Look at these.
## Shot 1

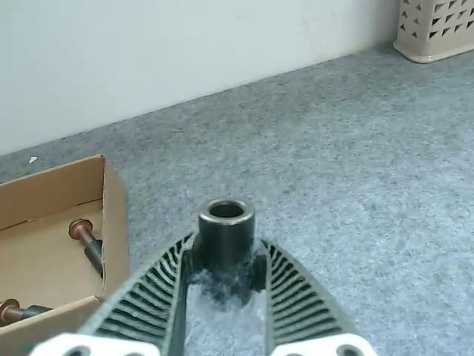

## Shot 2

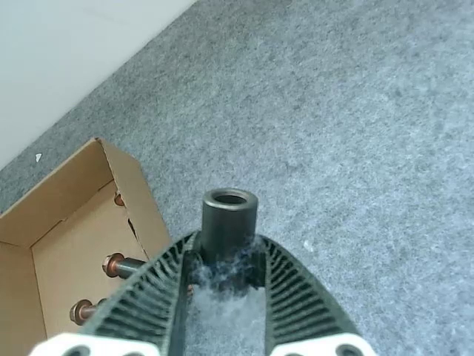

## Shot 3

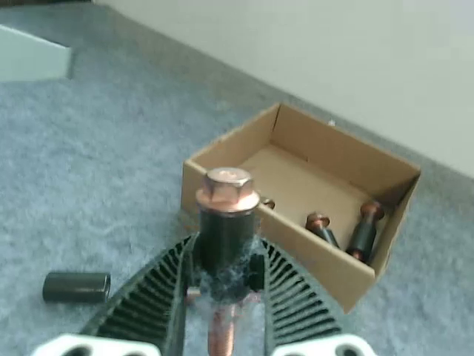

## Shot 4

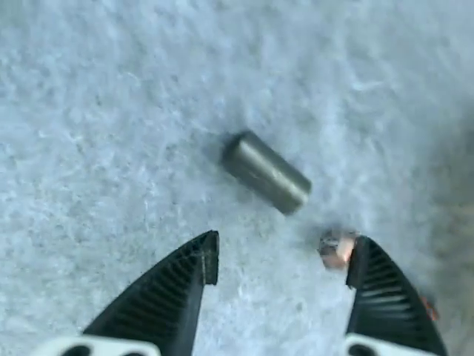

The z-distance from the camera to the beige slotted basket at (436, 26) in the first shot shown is thirty-nine centimetres.
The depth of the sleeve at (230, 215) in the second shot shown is eleven centimetres.
